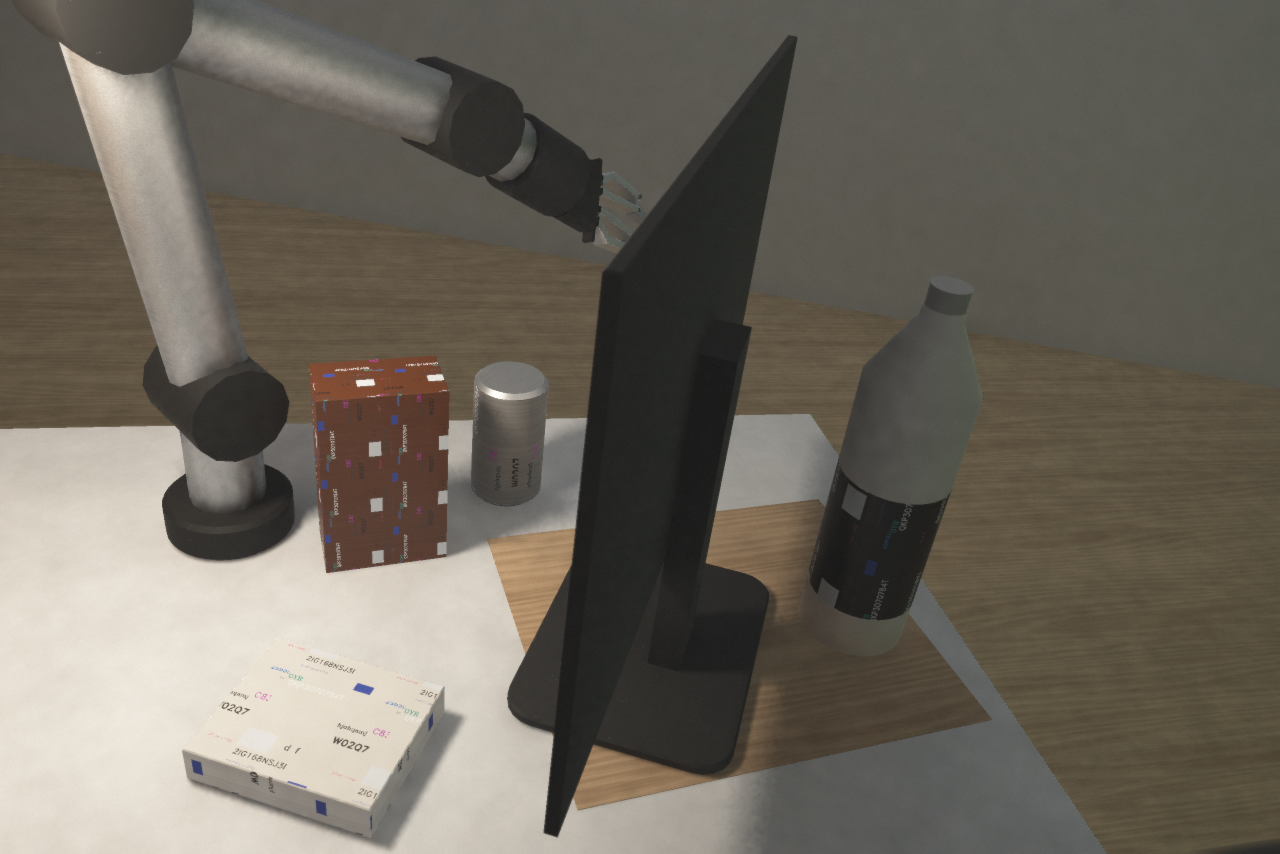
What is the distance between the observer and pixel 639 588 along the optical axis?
0.623 m

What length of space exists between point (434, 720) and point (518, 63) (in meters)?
2.831

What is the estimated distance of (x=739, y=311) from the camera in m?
0.859

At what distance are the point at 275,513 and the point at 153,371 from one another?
148 millimetres

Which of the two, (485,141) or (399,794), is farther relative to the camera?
(485,141)

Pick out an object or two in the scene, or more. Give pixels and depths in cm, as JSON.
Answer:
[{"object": "can", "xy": [508, 432], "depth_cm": 88.6}, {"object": "bottle", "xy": [894, 477], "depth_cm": 72.8}]

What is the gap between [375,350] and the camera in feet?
9.104

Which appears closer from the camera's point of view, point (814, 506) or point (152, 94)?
point (152, 94)

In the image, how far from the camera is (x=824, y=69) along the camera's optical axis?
3.018m

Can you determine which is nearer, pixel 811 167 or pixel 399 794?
pixel 399 794

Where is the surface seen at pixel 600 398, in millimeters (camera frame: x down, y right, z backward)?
(-11, -15, -387)

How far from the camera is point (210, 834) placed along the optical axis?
2.033 ft

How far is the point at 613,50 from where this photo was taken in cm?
310.2

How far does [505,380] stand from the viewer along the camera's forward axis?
0.888 metres

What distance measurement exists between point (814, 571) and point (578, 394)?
6.297 feet

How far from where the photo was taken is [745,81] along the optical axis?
3077 mm

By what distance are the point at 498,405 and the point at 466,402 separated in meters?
1.760

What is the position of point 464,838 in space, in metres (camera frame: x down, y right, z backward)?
(0.262, -0.112, -0.638)
